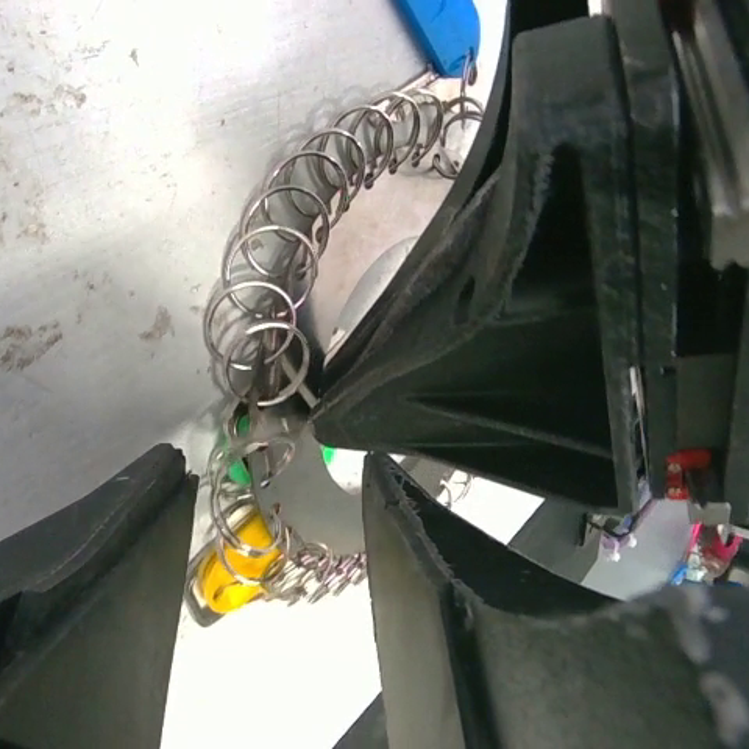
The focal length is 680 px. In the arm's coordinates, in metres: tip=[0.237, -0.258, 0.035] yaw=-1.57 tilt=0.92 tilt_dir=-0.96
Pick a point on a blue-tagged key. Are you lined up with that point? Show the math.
Blue-tagged key: pixel (439, 42)
Going straight down, the gripper lands at: (192, 419)
Offset right in the image ≈ 0.087 m
Offset up in the image ≈ 0.087 m
Image right, in the arm's axes = (cos(yaw), sin(yaw)) = (cos(-1.57), sin(-1.57)) = (0.001, -1.000)
Image up, in the arm's axes = (-sin(yaw), cos(yaw)) = (1.000, 0.001)
Move = offset right × image right + offset up × image up = 0.087 × (0.001, -1.000) + 0.087 × (1.000, 0.001) = (0.087, -0.087) m
Goal = tip + move = (0.237, -0.258) + (0.087, -0.087) = (0.324, -0.345) m
Length of the move = √(0.087² + (-0.087)²) = 0.123 m
Lined up (within 0.02 m)? 0.123 ≥ 0.02, so no
